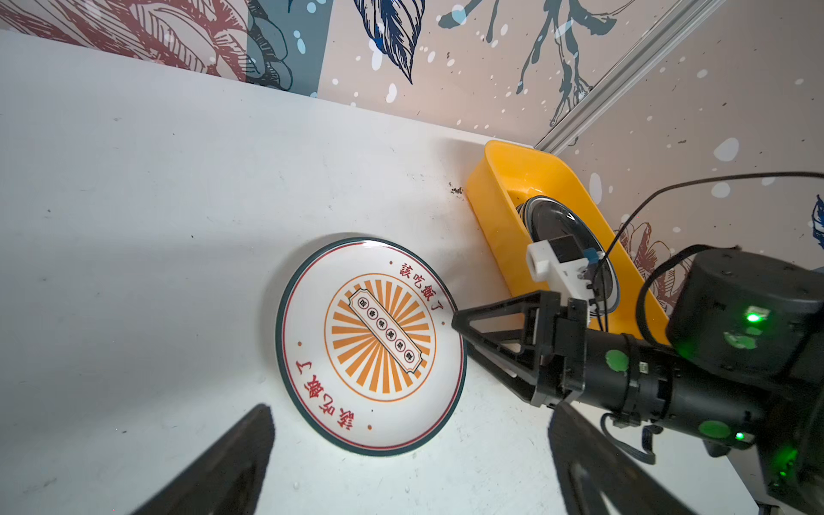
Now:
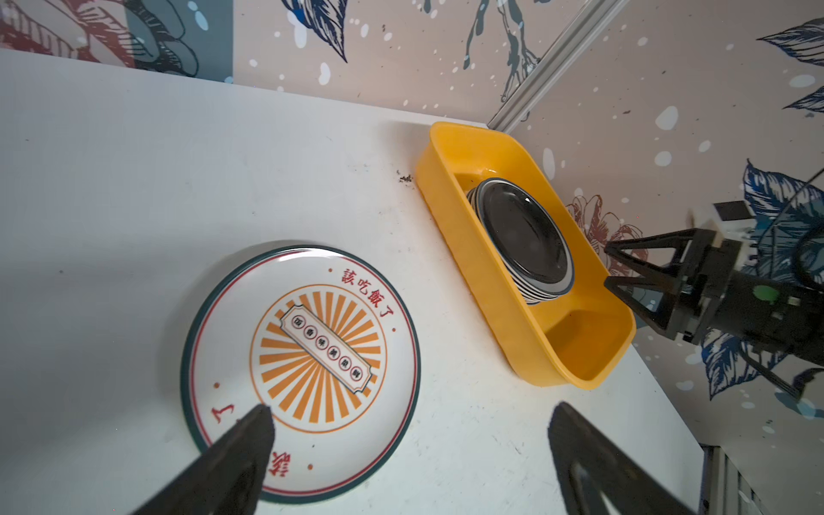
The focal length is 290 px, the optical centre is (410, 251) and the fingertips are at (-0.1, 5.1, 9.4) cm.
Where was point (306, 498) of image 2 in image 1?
[366, 451]
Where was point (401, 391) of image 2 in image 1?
[448, 379]
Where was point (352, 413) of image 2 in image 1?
[405, 390]
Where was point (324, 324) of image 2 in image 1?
[384, 309]
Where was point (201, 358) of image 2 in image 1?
[290, 321]
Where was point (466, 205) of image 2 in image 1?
[517, 219]
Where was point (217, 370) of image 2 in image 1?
[300, 332]
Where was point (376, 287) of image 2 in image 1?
[429, 283]
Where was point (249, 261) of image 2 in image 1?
[326, 246]
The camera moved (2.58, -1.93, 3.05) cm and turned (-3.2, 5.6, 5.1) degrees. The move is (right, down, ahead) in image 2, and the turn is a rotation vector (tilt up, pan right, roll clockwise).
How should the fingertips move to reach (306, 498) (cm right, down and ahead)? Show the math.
Same point in image 1: (366, 451)
Lens distortion: small
Corrected for the turn = (366, 451) rotated by (3.2, -5.6, -5.1) degrees = (356, 435)
Shift in y = 435 - 498 = -63 px
Pixels from centre = 435 - 251 = 184 px
Depth = (focal length * move down - pixels from centre * move ahead) / shift = (290 * (-1.93) - 184 * 3.05) / (-63) = (-559.7 - 561.2) / (-63) = -1120.9 / (-63) = 17.8 cm
Right of the camera: about -6.4 cm
Down from the camera: about 14.3 cm
Offset = (right, down, depth) - fingertips = (-6.4, 14.3, 17.8) - (-0.1, 5.1, 9.4) = (-6.3, 9.2, 8.4) cm
Between the fingers? no
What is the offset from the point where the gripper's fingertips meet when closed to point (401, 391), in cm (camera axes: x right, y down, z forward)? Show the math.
Same point in image 1: (448, 379)
Lens distortion: small
Corrected for the turn = (448, 379) rotated by (3.2, -5.6, -5.1) degrees = (429, 356)
Shift in y = 356 - 391 = -35 px
Pixels from centre = 356 - 251 = 105 px
Depth = (focal length * move down - pixels from centre * move ahead) / shift = (290 * (-1.93) - 105 * 3.05) / (-35) = (-559.7 - 320.25) / (-35) = -879.95 / (-35) = 25.1 cm
Right of the camera: about -0.7 cm
Down from the camera: about 11.3 cm
Offset = (right, down, depth) - fingertips = (-0.7, 11.3, 25.1) - (-0.1, 5.1, 9.4) = (-0.6, 6.2, 15.7) cm
Between the fingers? no
